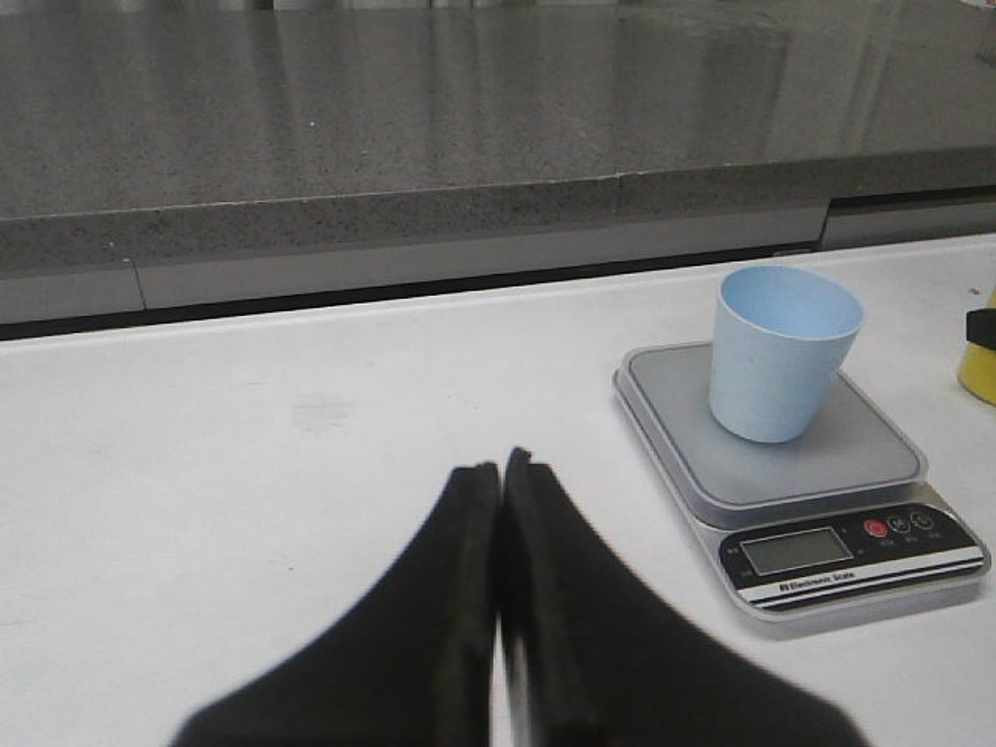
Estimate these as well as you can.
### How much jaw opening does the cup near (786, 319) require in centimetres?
6.8

